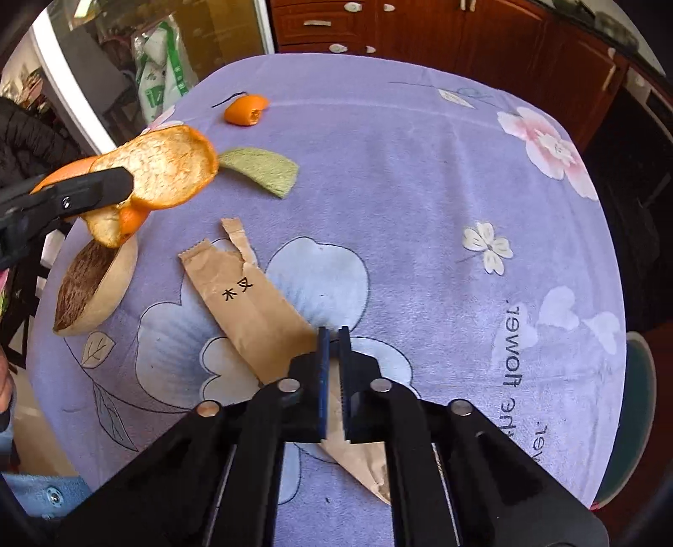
- far object pixel (388, 118) vs pixel (357, 190): pixel (388, 118)
- pixel (450, 307) z-depth: 132 mm
- pixel (536, 182) z distance from camera: 171 mm
- lens-to-pixel (415, 312) distance: 132 mm
- pixel (493, 407) distance from viewpoint: 106 mm
- pixel (340, 491) depth: 94 mm
- pixel (388, 118)–pixel (536, 182) distance: 151 mm
